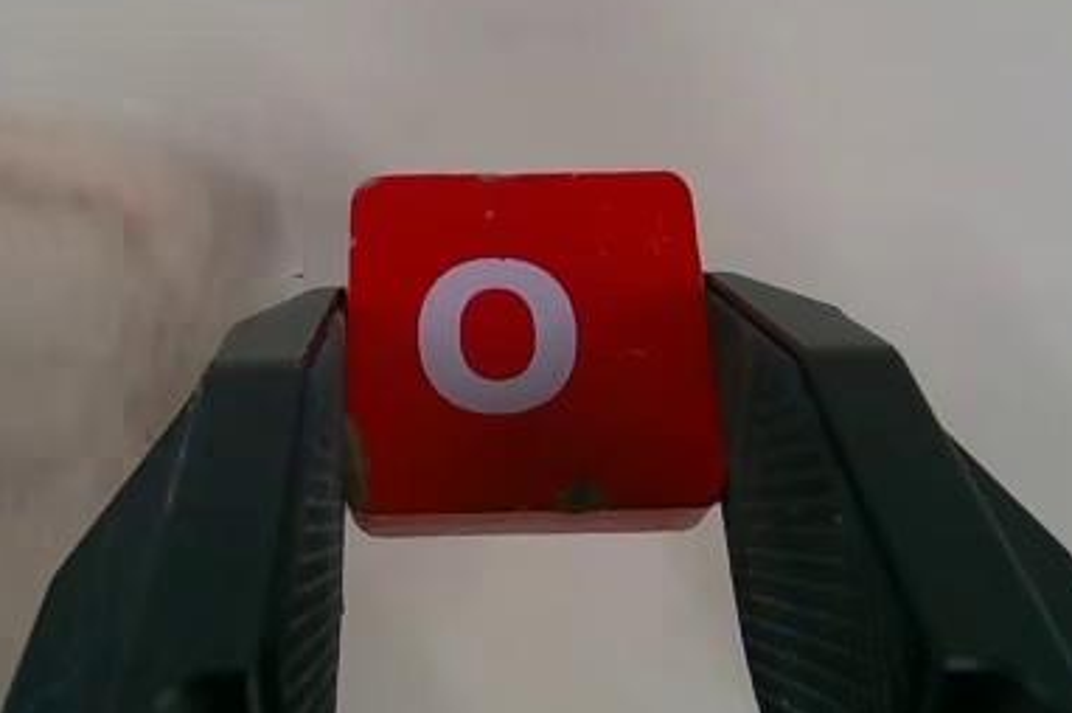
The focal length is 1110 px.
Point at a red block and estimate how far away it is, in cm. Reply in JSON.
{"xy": [528, 360], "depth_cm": 9.7}
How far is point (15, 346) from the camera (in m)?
0.128
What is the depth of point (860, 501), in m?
0.065
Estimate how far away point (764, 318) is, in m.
0.087
